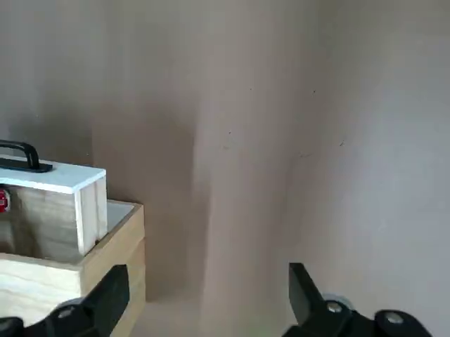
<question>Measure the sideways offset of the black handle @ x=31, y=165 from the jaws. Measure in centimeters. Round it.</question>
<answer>Left 26 centimeters.</answer>
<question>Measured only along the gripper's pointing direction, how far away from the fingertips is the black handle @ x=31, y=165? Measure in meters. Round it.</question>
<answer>Approx. 0.22 meters.</answer>
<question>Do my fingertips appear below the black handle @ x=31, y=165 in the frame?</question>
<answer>Yes.</answer>
